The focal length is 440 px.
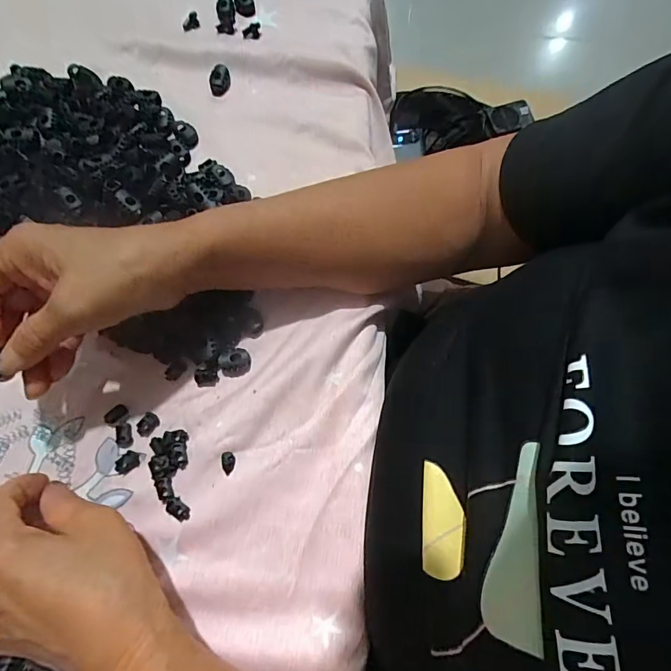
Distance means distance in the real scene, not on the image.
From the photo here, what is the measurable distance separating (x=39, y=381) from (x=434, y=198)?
0.917 ft

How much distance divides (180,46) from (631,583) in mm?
506

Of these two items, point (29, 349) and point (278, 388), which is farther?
point (278, 388)

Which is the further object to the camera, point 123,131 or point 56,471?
point 123,131

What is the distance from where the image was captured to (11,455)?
1.022 feet

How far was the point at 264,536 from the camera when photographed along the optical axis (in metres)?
0.291

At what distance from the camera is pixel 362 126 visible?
380 millimetres

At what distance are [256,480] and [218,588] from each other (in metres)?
0.069

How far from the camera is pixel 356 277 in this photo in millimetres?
311

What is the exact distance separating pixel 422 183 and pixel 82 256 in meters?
0.216

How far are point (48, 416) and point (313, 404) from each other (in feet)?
0.633

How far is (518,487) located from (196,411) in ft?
0.715

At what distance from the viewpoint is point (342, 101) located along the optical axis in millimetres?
385

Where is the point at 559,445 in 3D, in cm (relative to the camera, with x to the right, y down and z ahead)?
(8.6, 4.2, 16.9)

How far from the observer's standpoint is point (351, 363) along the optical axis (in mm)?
319

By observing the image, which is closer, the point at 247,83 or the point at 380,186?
the point at 380,186

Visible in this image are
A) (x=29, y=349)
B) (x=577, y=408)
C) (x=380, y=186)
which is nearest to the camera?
(x=577, y=408)

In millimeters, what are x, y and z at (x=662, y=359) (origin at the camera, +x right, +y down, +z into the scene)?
(120, 9, 160)

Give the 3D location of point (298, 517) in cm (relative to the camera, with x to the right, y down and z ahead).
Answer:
(-2.5, 12.1, 29.2)

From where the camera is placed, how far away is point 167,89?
0.397 metres

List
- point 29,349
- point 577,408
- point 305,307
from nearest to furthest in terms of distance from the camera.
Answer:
1. point 577,408
2. point 29,349
3. point 305,307

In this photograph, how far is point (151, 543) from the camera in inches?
11.45

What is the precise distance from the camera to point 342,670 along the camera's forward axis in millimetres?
259
